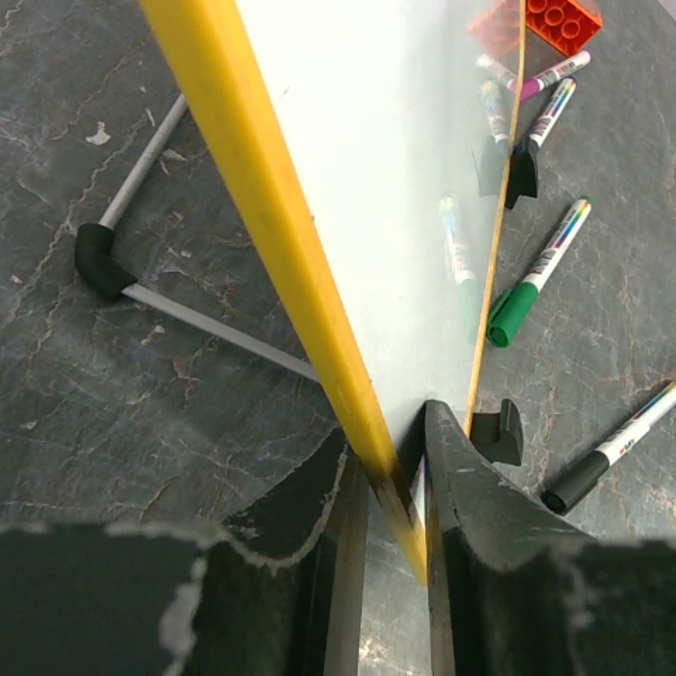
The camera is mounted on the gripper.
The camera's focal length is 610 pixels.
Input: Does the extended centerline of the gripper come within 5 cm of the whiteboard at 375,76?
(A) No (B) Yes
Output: A
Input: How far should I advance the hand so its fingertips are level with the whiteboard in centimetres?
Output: 0.6 cm
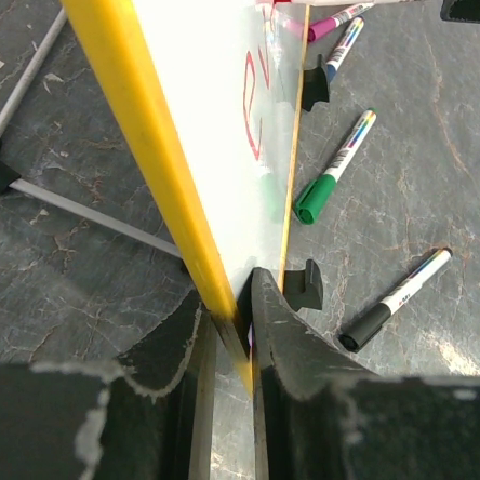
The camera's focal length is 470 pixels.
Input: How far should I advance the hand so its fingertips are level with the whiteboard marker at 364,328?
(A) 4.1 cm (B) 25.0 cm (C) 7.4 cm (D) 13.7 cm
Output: A
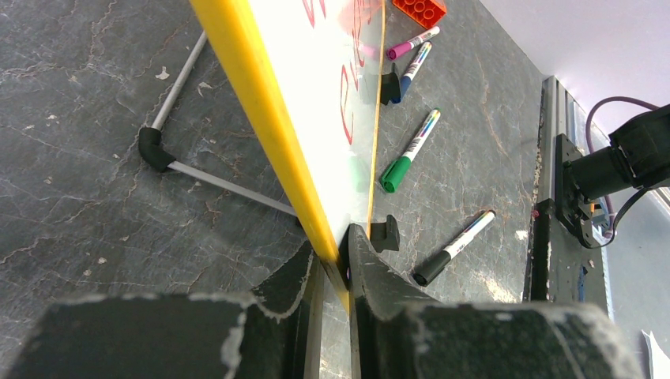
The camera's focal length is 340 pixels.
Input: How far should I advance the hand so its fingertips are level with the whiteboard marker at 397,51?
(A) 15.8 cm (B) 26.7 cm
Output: B
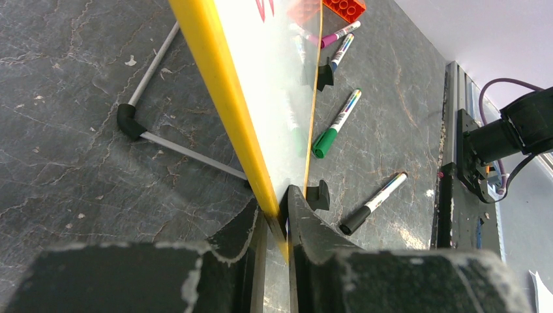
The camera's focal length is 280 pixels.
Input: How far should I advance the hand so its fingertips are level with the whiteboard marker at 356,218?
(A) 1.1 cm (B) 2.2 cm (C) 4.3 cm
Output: C
